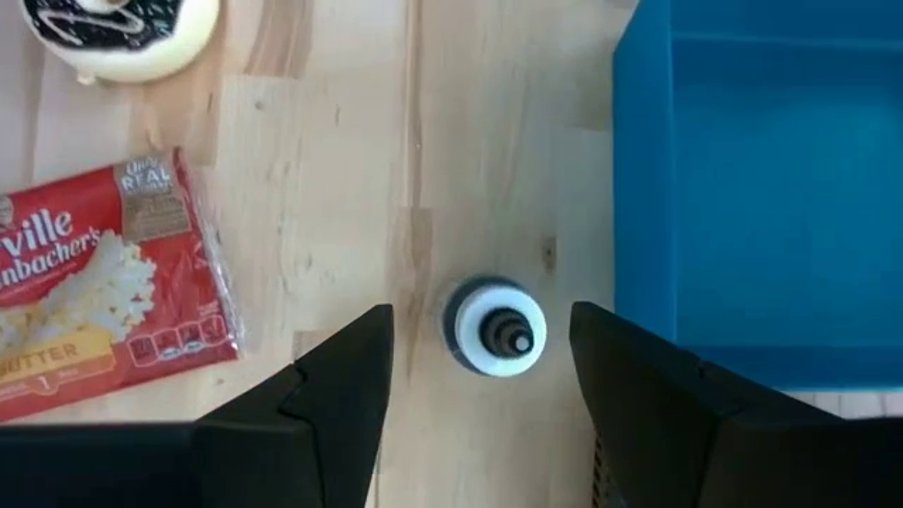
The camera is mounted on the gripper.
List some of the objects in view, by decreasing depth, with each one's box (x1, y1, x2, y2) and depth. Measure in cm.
- blue plastic bin: [614, 0, 903, 388], 24.8 cm
- red popcorn packet: [0, 150, 243, 421], 20.4 cm
- white bottle: [20, 0, 220, 83], 20.2 cm
- white bottle: [440, 275, 547, 377], 13.5 cm

